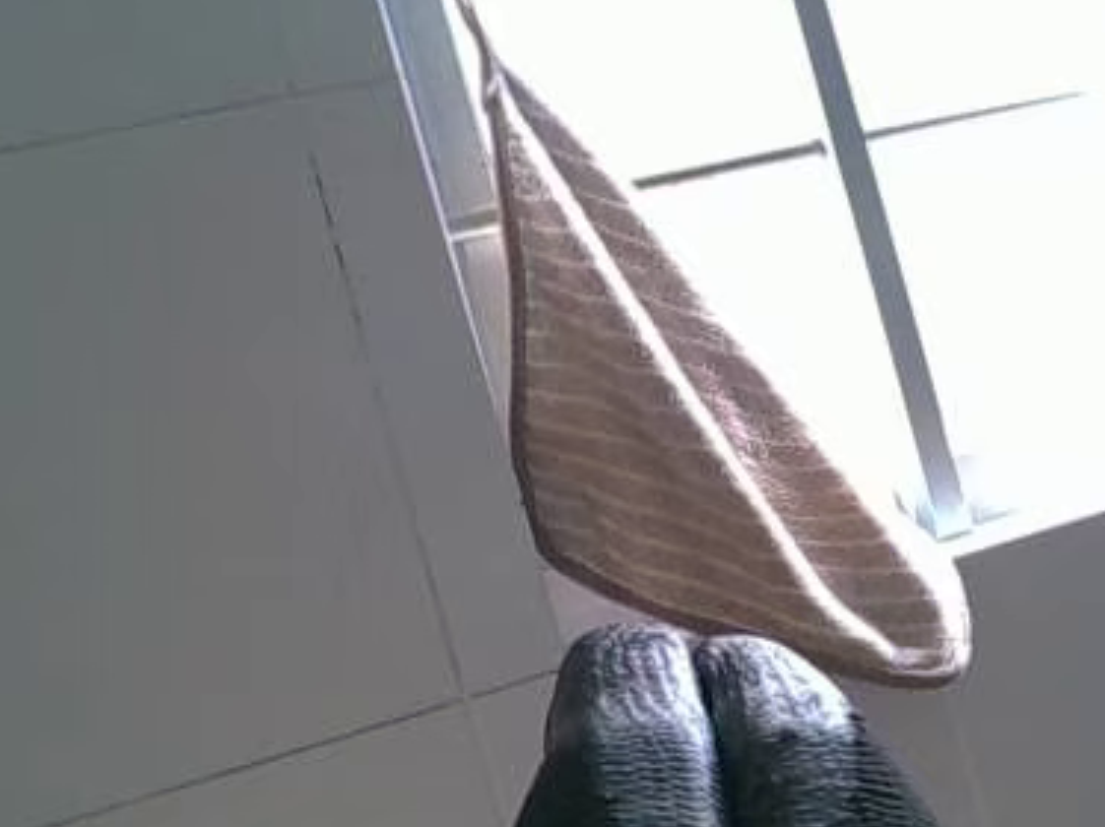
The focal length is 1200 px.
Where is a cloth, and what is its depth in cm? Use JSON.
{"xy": [681, 423], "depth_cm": 47.5}
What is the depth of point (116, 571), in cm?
44.3
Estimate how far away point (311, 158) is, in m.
0.455
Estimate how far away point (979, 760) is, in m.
0.507
